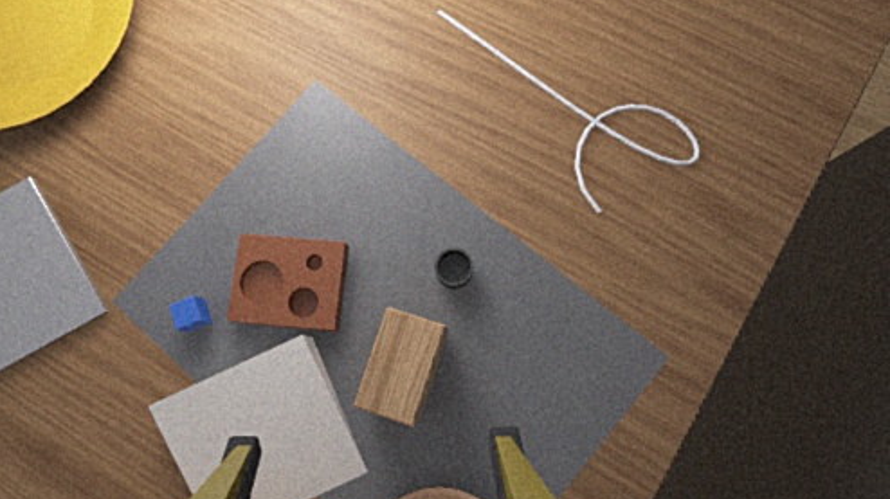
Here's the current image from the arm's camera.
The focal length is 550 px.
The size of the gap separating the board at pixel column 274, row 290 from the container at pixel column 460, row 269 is 7.8 centimeters.
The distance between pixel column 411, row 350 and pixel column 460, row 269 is 9.8 centimeters.
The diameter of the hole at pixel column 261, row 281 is 3.8 centimeters.
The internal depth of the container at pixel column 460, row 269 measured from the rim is 1.6 centimeters.
